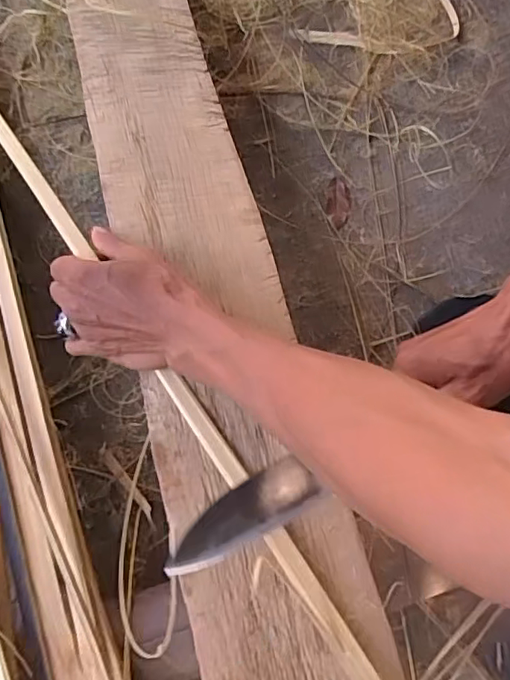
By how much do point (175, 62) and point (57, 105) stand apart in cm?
16.4

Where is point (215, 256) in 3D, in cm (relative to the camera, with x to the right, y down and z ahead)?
(-3.3, -7.2, 47.2)

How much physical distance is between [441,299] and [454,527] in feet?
1.219

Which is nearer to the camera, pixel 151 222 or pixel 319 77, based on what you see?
pixel 151 222

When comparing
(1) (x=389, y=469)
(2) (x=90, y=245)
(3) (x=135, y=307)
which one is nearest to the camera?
(1) (x=389, y=469)

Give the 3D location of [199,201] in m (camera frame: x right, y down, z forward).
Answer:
(-0.049, -0.123, 0.490)

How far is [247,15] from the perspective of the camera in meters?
0.624

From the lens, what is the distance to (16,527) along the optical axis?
45.9cm

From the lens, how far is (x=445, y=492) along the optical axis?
23.3cm

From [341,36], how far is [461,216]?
0.820 ft

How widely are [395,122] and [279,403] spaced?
1.423 ft

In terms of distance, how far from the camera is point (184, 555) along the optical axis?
0.366 meters

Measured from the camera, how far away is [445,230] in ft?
1.897

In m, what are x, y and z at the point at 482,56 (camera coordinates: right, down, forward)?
(0.269, -0.336, 0.625)

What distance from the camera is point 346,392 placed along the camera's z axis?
0.288m

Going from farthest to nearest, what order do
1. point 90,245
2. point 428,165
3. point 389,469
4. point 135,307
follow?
point 428,165 → point 90,245 → point 135,307 → point 389,469

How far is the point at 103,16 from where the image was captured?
1.743 feet

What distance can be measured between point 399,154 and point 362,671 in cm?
47.1

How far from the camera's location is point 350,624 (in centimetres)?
39.3

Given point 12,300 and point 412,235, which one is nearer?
point 12,300

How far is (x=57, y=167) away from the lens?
600mm

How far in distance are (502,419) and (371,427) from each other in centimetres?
5.6

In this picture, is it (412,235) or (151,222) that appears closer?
(151,222)
